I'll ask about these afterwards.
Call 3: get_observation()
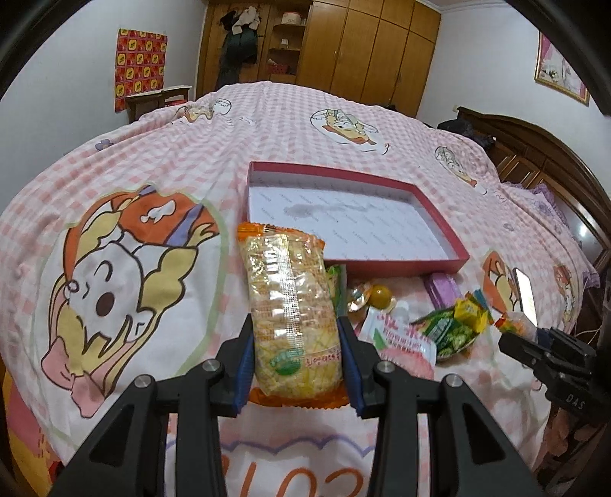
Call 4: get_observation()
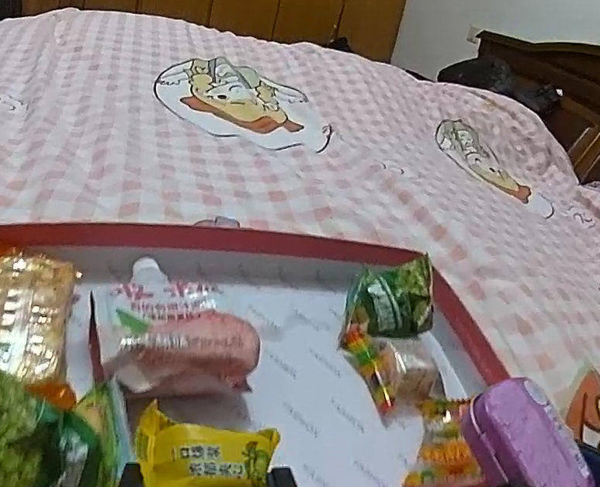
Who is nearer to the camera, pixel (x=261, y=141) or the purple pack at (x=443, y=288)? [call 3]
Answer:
It looks like the purple pack at (x=443, y=288) is nearer.
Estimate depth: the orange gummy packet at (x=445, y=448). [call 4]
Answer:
Estimated at 0.20 m.
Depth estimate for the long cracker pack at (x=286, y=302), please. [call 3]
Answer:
0.10 m, roughly.
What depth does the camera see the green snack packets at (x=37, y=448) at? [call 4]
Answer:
Looks like 0.13 m.
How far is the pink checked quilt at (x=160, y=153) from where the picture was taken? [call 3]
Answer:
0.34 m.
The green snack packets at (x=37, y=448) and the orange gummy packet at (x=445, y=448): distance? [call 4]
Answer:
About 0.18 m.
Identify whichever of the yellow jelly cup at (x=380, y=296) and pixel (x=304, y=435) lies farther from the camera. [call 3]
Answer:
The yellow jelly cup at (x=380, y=296) is the farther one.
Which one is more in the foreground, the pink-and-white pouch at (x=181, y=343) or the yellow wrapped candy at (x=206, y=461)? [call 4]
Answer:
The closer one is the yellow wrapped candy.
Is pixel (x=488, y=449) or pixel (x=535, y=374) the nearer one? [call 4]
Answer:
pixel (x=488, y=449)
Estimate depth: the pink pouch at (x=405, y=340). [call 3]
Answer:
I'd estimate 0.16 m.
